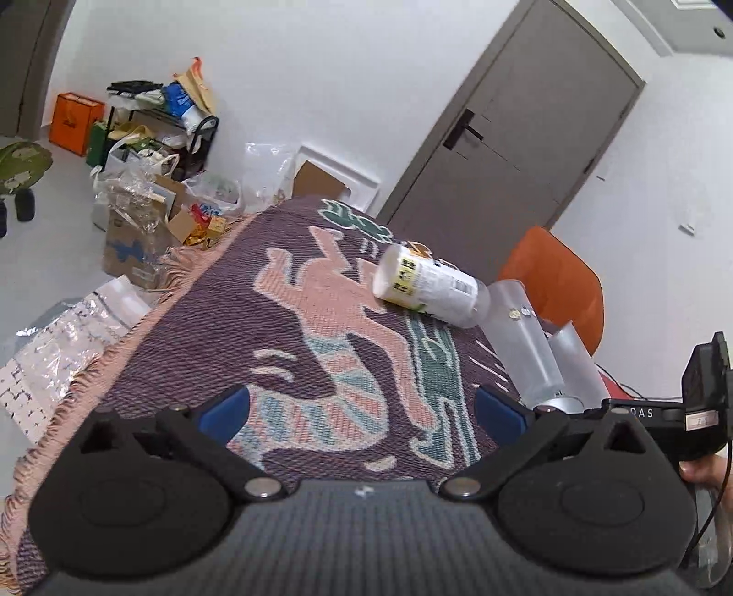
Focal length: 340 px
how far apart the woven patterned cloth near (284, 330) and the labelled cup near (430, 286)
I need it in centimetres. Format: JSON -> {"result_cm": 16.0}
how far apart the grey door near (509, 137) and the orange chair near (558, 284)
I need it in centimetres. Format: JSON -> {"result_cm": 99.2}
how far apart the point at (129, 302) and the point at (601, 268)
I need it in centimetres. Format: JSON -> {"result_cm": 168.0}
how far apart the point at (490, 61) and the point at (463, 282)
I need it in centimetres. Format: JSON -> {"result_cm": 155.5}
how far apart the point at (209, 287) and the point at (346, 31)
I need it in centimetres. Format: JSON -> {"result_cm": 160.7}
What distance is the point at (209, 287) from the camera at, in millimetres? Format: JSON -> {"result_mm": 248}
